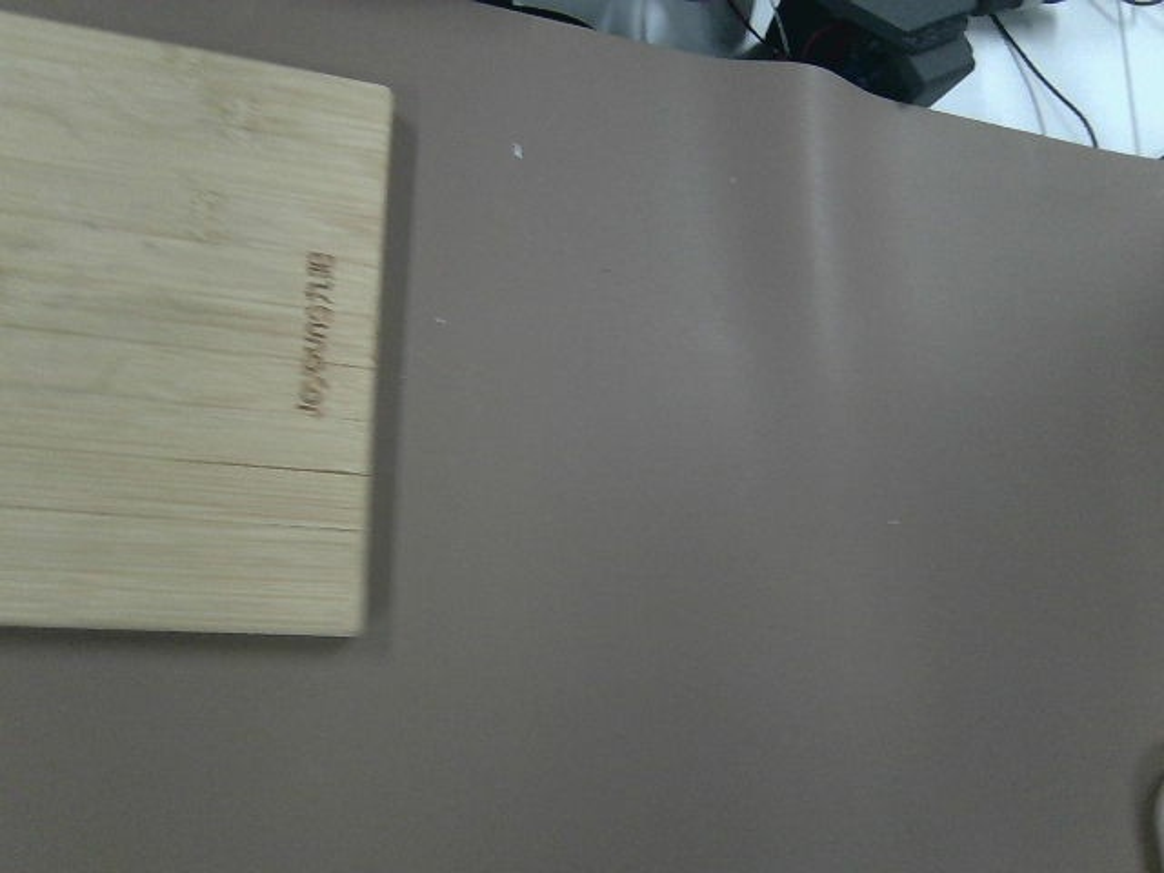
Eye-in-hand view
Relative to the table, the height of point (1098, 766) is 0 cm.
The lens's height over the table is 37 cm.
